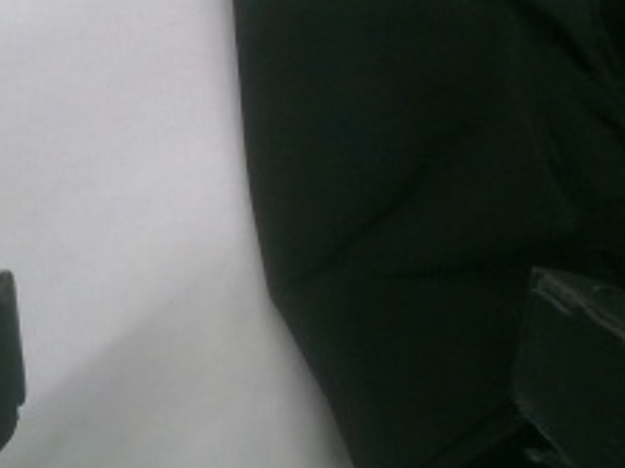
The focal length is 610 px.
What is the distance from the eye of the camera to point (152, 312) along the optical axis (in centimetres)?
14.2

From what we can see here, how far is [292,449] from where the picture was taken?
13.9 cm

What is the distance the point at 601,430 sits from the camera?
0.08 metres

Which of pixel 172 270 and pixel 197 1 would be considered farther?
pixel 197 1

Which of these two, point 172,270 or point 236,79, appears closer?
point 172,270

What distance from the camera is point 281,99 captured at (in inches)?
7.47

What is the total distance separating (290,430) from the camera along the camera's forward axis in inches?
5.57

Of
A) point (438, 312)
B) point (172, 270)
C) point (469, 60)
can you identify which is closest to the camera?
point (172, 270)

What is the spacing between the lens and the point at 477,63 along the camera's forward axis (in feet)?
0.76

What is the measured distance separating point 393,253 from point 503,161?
2.28 inches

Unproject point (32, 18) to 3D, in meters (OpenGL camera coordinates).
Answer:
(-0.082, 0.064, -0.170)

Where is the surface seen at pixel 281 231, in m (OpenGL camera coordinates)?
(-0.009, 0.001, -0.166)

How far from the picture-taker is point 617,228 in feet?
0.73

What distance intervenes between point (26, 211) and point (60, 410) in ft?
0.17

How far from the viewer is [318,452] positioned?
141 mm

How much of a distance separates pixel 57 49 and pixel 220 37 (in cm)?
5.1

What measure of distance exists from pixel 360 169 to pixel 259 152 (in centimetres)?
3.2
